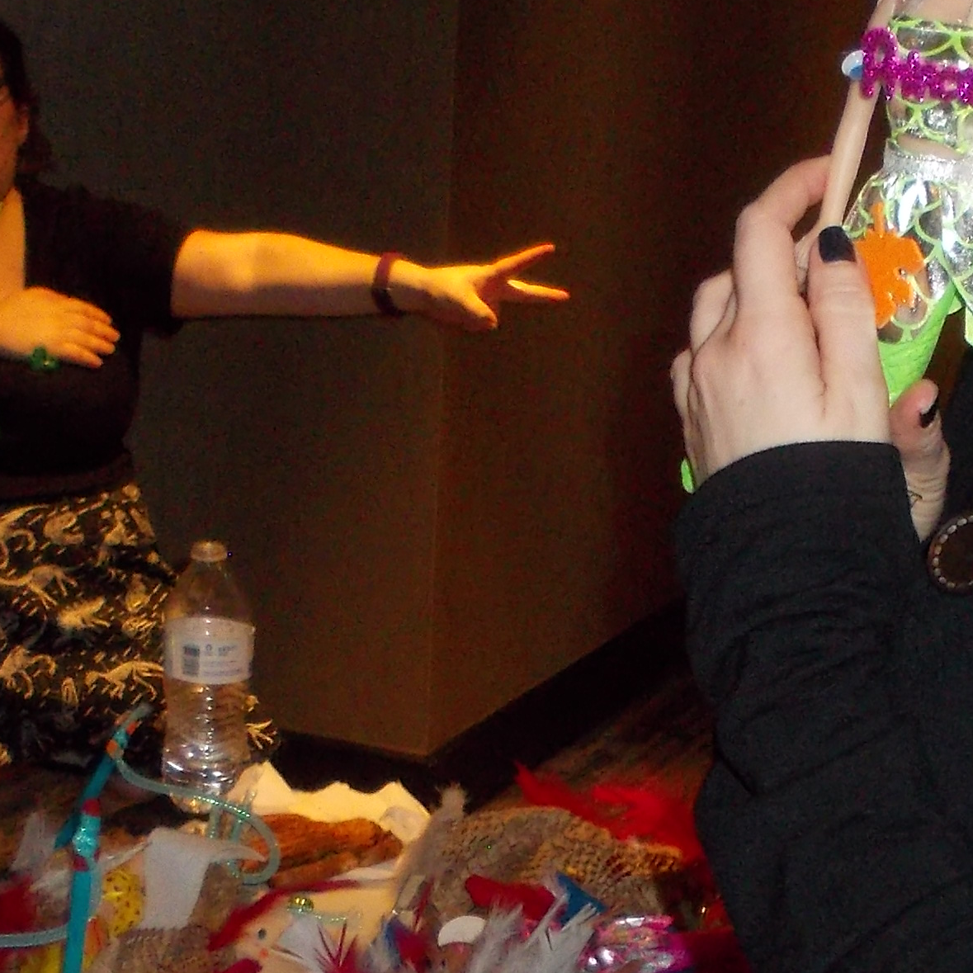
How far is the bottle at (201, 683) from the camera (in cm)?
183.1
